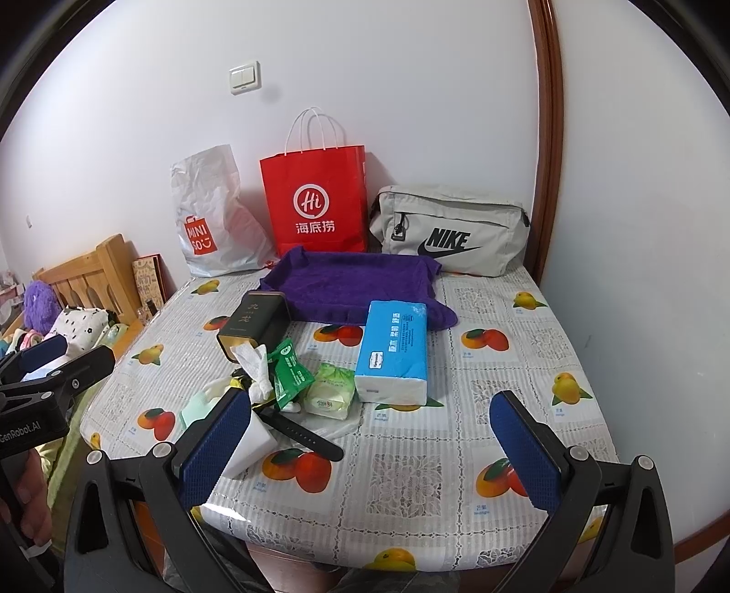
Input: Would you say the red paper bag at (315, 190) is farther from the viewer than the blue tissue pack, or closer to the viewer?
Output: Farther
Input: Keeping the grey Nike bag at (472, 233) where it is, which way must the white plastic bag at (221, 239) be moved to reach it, right or left?
Output: Right
Input: Based on the image, is the blue tissue pack less than 35 millimetres across?
Output: No
Input: Depth check: is the blue tissue pack closer to or farther from the camera than the grey Nike bag at (472, 233) is? Answer closer or farther.
Output: Closer
Input: Horizontally in the photo, is the path from the red paper bag at (315, 190) to the grey Nike bag at (472, 233) to the right or to the left?
Output: Right
Input: To drag the white plastic bag at (221, 239) across to the blue tissue pack, does it go up or down in the image?
Output: Down
Input: Given that the blue tissue pack won't move, must the white plastic bag at (221, 239) go left or right to reach it?
Output: Right
Input: Looking at the white plastic bag at (221, 239), would the blue tissue pack have to come closer to the camera or go farther from it to end up there?
Output: Farther
